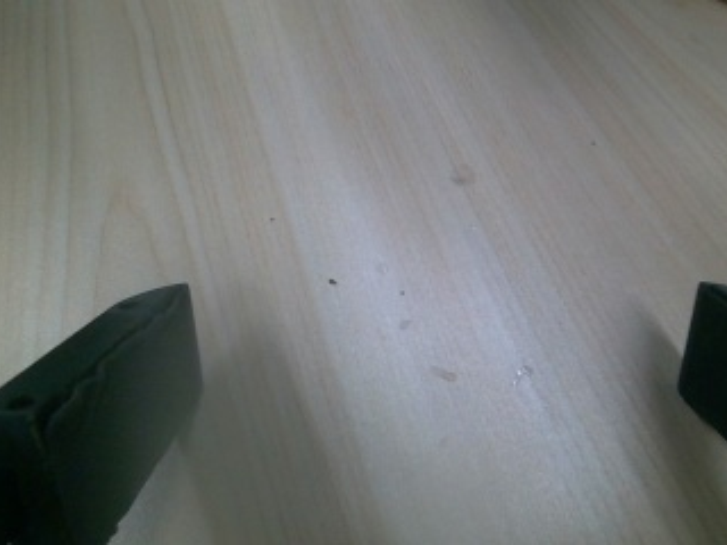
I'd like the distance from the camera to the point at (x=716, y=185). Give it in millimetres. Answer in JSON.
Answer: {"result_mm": 112}
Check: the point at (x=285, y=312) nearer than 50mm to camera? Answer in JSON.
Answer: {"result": false}
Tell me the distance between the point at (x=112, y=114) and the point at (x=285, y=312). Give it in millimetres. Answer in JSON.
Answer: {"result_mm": 76}
